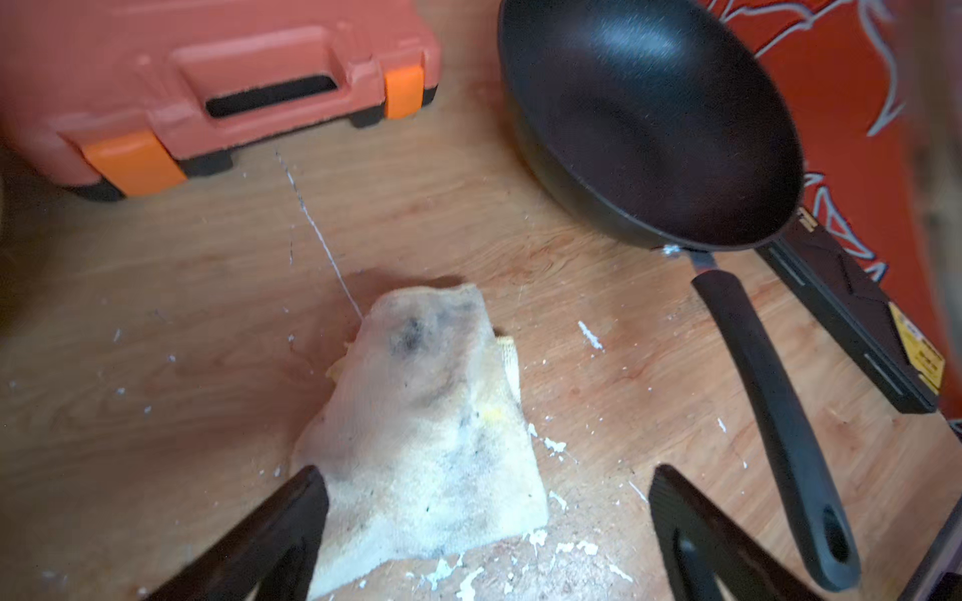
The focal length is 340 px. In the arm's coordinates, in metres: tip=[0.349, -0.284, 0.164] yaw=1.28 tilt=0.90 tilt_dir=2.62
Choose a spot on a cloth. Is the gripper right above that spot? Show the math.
Cloth: pixel (416, 443)
Spot straight below the gripper: (436, 461)
Error right in the image ≈ -0.012 m
Error up in the image ≈ 0.009 m
Image right, in the arm's axes = (cos(yaw), sin(yaw)) = (cos(1.28), sin(1.28)) = (0.287, 0.958)
Image up, in the arm's axes = (-sin(yaw), cos(yaw)) = (-0.958, 0.287)
Move = error right × image right + error up × image up = -0.012 × (0.287, 0.958) + 0.009 × (-0.958, 0.287) = (-0.012, -0.009) m
Target = tip + move = (0.349, -0.284) + (-0.012, -0.009) = (0.337, -0.293) m
Distance to move = √((-0.012)² + (-0.009)²) = 0.015 m
Lined up (within 0.02 m)? 0.015 < 0.02, so yes
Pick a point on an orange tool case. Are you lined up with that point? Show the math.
Orange tool case: pixel (138, 86)
Spot straight below the gripper: (436, 461)
Error right in the image ≈ -0.186 m
Error up in the image ≈ 0.191 m
Image right, in the arm's axes = (cos(yaw), sin(yaw)) = (cos(1.28), sin(1.28)) = (0.287, 0.958)
Image up, in the arm's axes = (-sin(yaw), cos(yaw)) = (-0.958, 0.287)
Move = error right × image right + error up × image up = -0.186 × (0.287, 0.958) + 0.191 × (-0.958, 0.287) = (-0.236, -0.123) m
Target = tip + move = (0.349, -0.284) + (-0.236, -0.123) = (0.113, -0.407) m
Distance to move = √((-0.236)² + (-0.123)²) = 0.266 m
Lined up (within 0.02 m)? 0.266 ≥ 0.02, so no
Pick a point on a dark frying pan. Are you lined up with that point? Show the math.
Dark frying pan: pixel (649, 113)
Spot straight below the gripper: (436, 461)
Error right in the image ≈ 0.231 m
Error up in the image ≈ 0.335 m
Image right, in the arm's axes = (cos(yaw), sin(yaw)) = (cos(1.28), sin(1.28)) = (0.287, 0.958)
Image up, in the arm's axes = (-sin(yaw), cos(yaw)) = (-0.958, 0.287)
Move = error right × image right + error up × image up = 0.231 × (0.287, 0.958) + 0.335 × (-0.958, 0.287) = (-0.255, 0.317) m
Target = tip + move = (0.349, -0.284) + (-0.255, 0.317) = (0.094, 0.033) m
Distance to move = √((-0.255)² + 0.317²) = 0.407 m
Lined up (within 0.02 m)? 0.407 ≥ 0.02, so no
